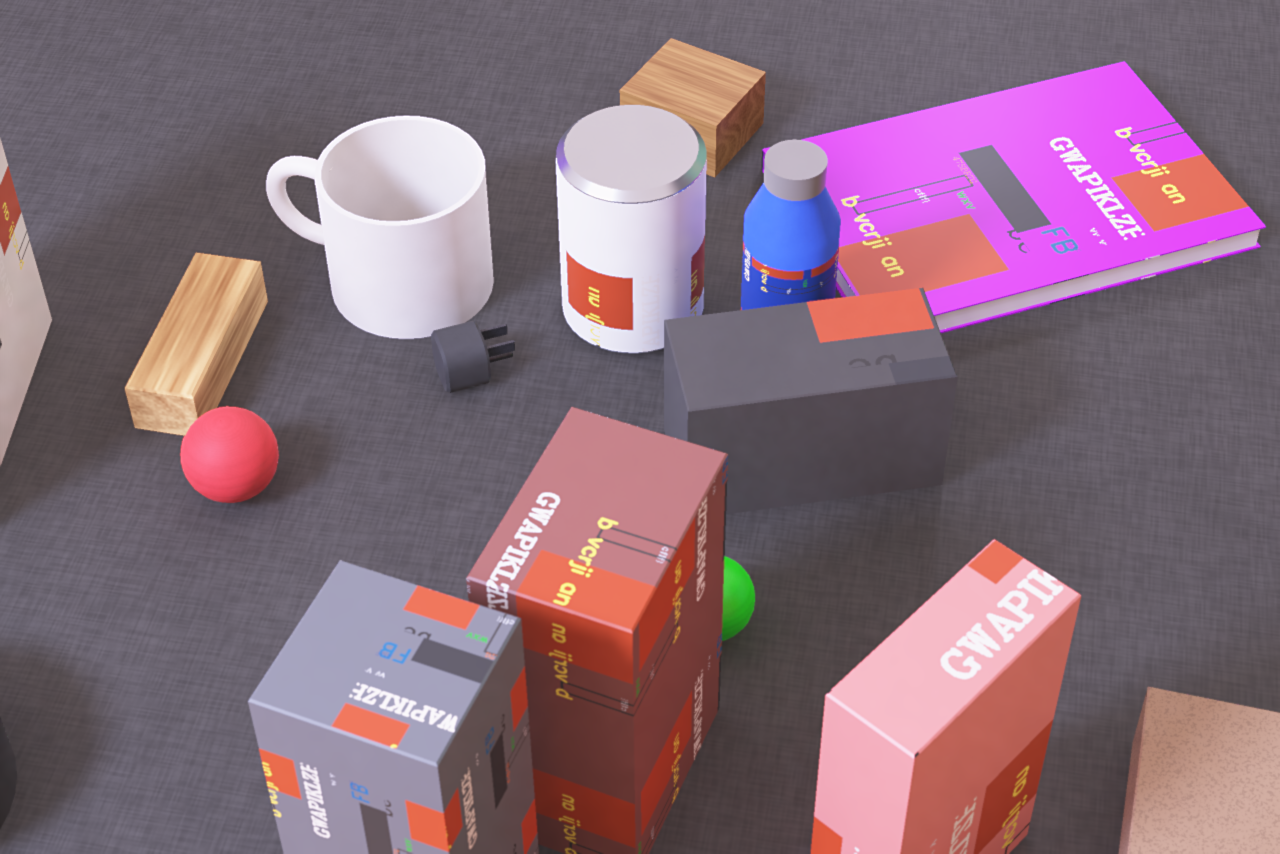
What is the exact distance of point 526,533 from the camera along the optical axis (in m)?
0.81

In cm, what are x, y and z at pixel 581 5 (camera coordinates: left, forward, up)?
(3.6, 132.1, 25.9)

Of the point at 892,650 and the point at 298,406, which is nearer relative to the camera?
the point at 892,650

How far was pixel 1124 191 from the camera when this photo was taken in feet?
3.85

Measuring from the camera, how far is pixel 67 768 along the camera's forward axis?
0.94m

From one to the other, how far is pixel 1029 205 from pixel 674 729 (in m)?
0.42

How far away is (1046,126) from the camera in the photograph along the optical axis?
3.979ft

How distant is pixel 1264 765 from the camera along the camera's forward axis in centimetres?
88.4

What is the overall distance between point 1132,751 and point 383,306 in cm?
43.6

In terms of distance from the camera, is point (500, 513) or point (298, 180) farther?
point (298, 180)

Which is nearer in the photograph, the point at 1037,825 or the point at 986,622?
the point at 986,622

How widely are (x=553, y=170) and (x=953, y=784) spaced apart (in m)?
0.53

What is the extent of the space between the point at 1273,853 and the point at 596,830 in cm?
27.1

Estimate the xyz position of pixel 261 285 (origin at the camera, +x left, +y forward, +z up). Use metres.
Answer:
(0.198, 1.125, 0.074)

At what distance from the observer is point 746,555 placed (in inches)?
40.08

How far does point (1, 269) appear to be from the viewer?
41.37 inches

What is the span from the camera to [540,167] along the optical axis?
3.986ft
